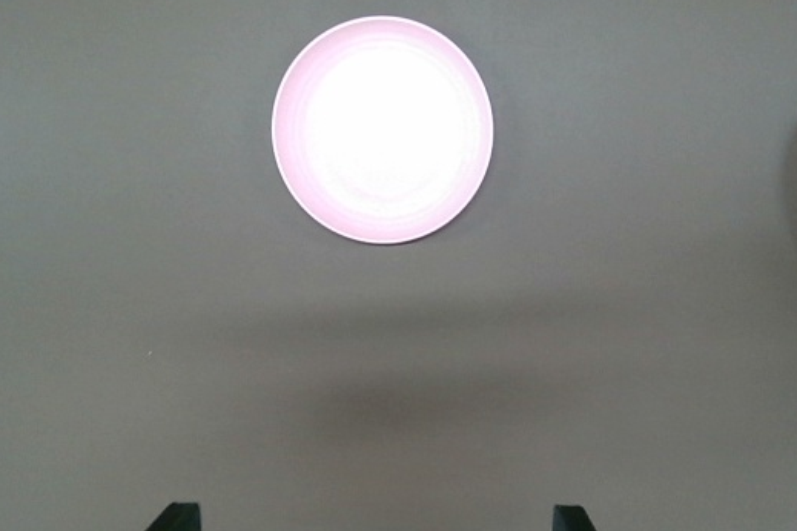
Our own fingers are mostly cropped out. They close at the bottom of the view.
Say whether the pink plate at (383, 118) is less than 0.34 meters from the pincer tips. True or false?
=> false
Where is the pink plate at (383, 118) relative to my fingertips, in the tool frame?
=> left: 0.021 meters; up: 0.188 meters; forward: 0.397 meters
